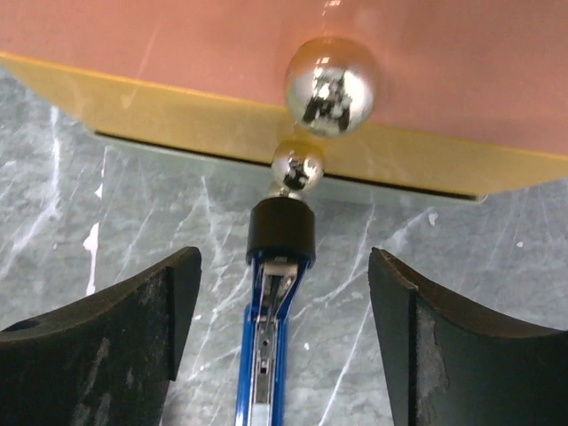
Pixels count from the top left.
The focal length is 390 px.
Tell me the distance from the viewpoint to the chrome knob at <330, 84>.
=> 8.6 cm.
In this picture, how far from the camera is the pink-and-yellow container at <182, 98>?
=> 13.3 cm.
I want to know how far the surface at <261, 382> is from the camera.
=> 25.9 cm.
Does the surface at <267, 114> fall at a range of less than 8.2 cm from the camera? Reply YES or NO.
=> NO.
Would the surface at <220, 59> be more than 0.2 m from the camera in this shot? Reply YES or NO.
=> NO.
